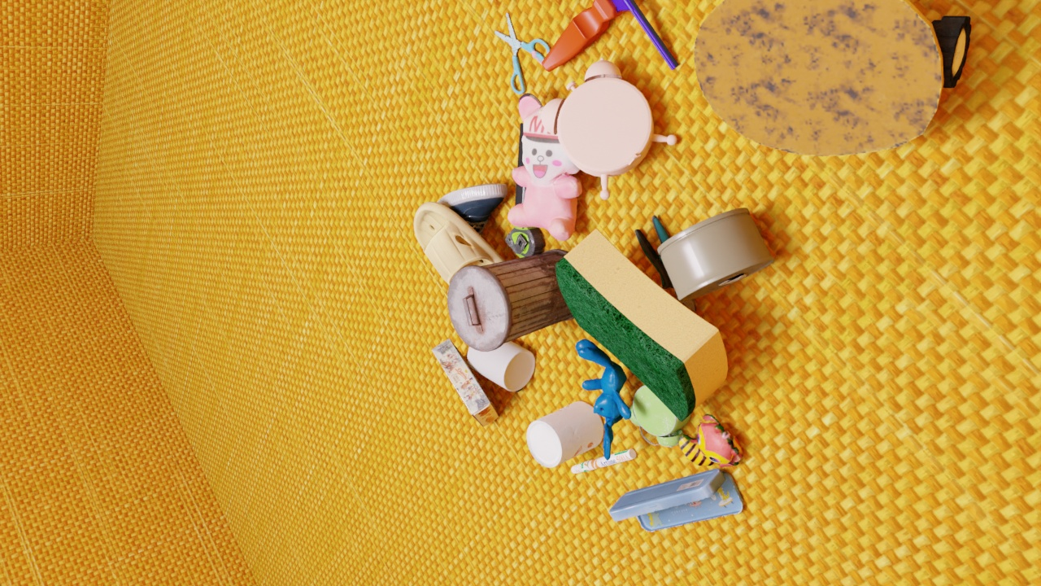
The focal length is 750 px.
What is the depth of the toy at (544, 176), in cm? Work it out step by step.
Edges: (554, 99), (542, 228)
Real span across the line of sight ≈ 20.1 cm
Span in pixels = √((554 - 542)² + (228 - 99)²) = 130 px
Depth = focal length × real span / span in pixels = 750 × 20.1 / 130 = 116.0 cm
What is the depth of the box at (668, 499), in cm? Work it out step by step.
Edges: (611, 517), (738, 490)
Real span across the line of sight ≈ 19.6 cm
Span in pixels = √((738 - 611)² + (517 - 490)²) = 130 px
Depth = focal length × real span / span in pixels = 750 × 19.6 / 130 = 113.1 cm
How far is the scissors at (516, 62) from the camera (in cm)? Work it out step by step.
Edges: (545, 41), (514, 93)
Real span across the line of sight ≈ 9.8 cm
Span in pixels = √((545 - 514)² + (93 - 41)²) = 61 px
Depth = focal length × real span / span in pixels = 750 × 9.8 / 61 = 120.5 cm
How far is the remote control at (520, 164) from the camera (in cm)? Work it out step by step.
Edges: (520, 125), (520, 203)
Real span across the line of sight ≈ 13.0 cm
Span in pixels = 203 - 125 = 78 px
Depth = focal length × real span / span in pixels = 750 × 13.0 / 78 = 125.0 cm
